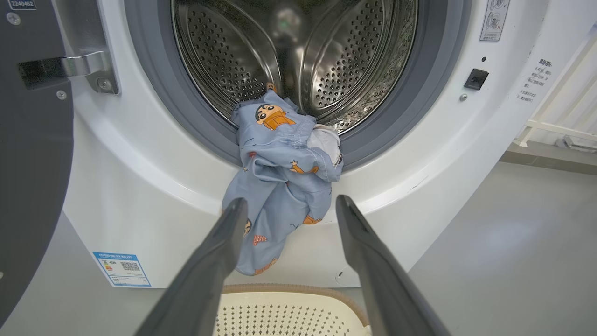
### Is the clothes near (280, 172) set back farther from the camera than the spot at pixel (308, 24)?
no

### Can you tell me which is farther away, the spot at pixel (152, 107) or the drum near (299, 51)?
drum near (299, 51)

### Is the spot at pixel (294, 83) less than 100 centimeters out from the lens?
yes

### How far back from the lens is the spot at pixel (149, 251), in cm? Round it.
36

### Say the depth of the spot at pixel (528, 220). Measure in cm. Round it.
82

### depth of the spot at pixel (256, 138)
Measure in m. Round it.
0.26

